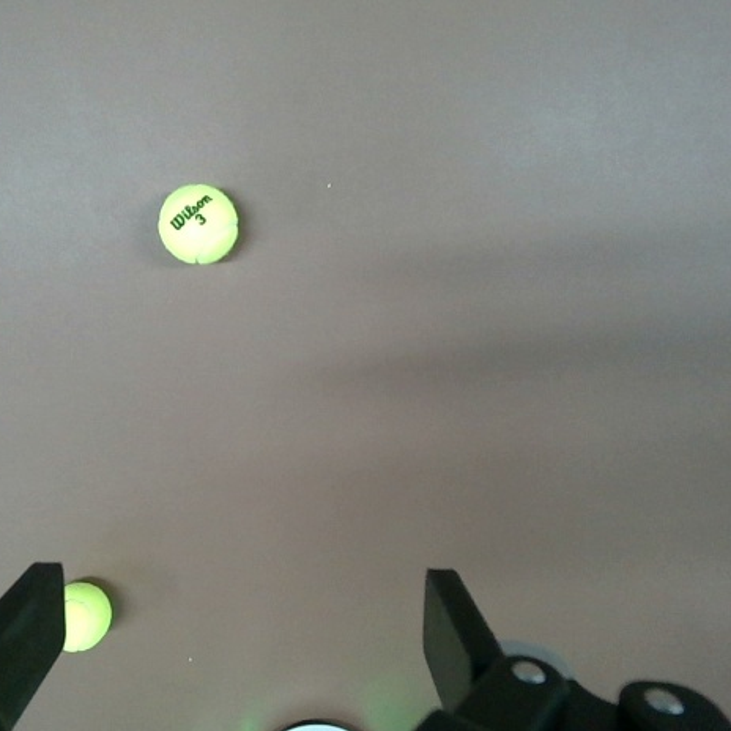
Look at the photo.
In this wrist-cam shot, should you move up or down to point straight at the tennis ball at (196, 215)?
up
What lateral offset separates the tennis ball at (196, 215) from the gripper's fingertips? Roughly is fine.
left: 0.06 metres
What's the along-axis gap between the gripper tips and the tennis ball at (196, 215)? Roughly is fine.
0.36 metres
